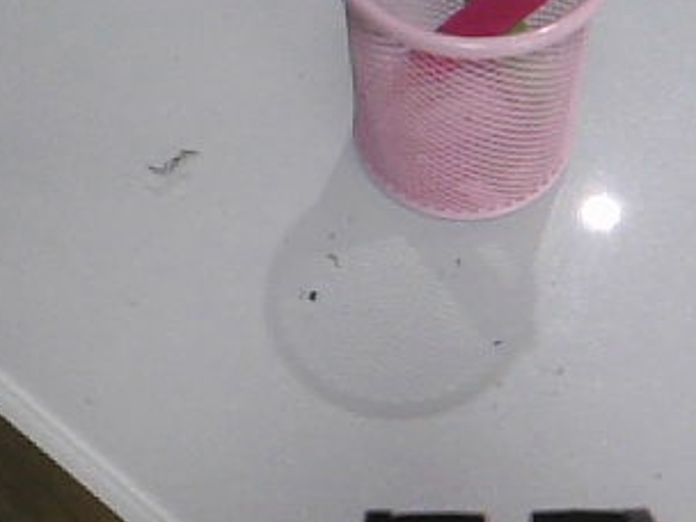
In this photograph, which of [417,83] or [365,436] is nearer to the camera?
[417,83]

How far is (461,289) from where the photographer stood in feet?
1.269

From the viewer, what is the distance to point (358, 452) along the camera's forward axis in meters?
0.360

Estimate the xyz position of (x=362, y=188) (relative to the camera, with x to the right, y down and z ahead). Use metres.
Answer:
(0.005, -0.026, 0.409)

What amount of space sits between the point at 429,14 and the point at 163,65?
107mm

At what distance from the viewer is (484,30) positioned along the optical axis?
358mm

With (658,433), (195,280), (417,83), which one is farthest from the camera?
(195,280)

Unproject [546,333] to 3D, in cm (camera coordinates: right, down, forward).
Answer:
(6.7, 2.4, 37.7)

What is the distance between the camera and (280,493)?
355mm

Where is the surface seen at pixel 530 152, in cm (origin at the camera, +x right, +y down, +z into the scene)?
(6.0, -3.6, 37.1)

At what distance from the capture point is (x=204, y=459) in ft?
1.189

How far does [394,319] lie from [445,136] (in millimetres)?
66

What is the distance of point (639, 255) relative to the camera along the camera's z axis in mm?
390

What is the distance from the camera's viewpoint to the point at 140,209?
0.409 meters

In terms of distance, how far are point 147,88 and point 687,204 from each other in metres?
0.204

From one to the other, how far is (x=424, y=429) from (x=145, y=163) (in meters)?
0.142

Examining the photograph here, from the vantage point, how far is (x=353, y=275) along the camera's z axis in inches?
15.43

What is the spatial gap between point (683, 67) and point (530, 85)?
12.5 cm

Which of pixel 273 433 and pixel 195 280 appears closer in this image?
pixel 273 433

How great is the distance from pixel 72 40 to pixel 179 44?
40 millimetres

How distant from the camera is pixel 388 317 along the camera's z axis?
0.383 m

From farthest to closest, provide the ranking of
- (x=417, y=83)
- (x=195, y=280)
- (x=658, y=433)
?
(x=195, y=280), (x=658, y=433), (x=417, y=83)

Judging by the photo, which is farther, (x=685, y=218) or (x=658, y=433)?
(x=685, y=218)
